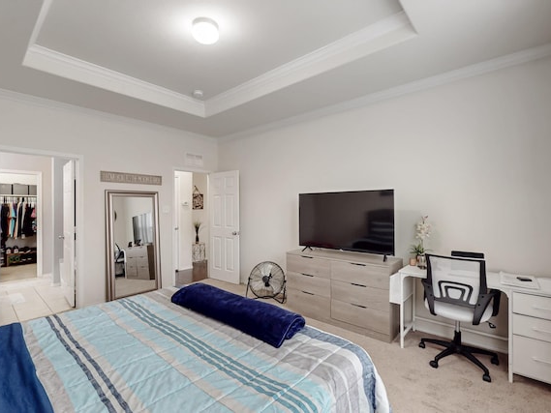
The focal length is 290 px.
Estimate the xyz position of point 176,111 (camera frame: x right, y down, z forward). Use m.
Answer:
(-1.33, -1.28, 3.91)

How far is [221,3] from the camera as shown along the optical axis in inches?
84.7

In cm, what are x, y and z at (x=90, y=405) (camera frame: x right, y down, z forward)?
(-69, 74, 108)

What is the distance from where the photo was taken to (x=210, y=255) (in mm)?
5396

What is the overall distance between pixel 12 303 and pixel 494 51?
648cm

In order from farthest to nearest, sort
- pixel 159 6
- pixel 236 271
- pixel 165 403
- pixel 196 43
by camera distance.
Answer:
1. pixel 236 271
2. pixel 196 43
3. pixel 159 6
4. pixel 165 403

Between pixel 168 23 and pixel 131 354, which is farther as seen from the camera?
pixel 168 23

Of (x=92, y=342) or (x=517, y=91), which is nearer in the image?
(x=92, y=342)

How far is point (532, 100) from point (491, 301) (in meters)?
1.78

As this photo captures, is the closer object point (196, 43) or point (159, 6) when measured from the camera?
point (159, 6)

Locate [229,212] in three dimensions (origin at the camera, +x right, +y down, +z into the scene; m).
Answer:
(-0.79, 0.10, 5.02)

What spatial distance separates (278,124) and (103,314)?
11.0 feet

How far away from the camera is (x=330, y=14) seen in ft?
7.43

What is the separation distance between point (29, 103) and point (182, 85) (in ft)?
5.78

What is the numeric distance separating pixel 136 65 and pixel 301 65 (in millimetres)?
1729

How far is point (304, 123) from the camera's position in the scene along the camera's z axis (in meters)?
4.11

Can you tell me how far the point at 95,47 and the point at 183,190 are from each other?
12.4ft

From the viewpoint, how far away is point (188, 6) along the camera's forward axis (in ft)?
7.14

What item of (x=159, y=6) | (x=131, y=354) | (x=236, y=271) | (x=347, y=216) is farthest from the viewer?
(x=236, y=271)

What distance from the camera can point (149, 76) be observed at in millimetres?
3318

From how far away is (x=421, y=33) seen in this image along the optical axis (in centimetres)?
219

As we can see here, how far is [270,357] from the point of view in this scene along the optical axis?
141 centimetres

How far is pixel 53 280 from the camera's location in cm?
514
